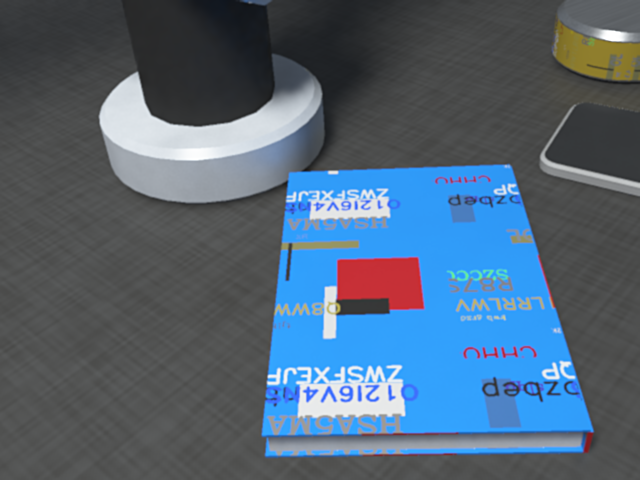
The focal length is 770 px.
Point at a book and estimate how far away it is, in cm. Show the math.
Location: (416, 321)
Endpoints: (275, 312), (554, 308)
Size in pixels = √((554 − 275)² + (312 − 308)²) = 279 px
Real size ≈ 11.7 cm
Depth = focal length × real size ÷ size in pixels = 770 × 11.7 ÷ 279 = 32.3 cm
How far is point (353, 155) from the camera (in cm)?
44.8
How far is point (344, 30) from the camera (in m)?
0.589
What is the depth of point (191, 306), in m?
0.354
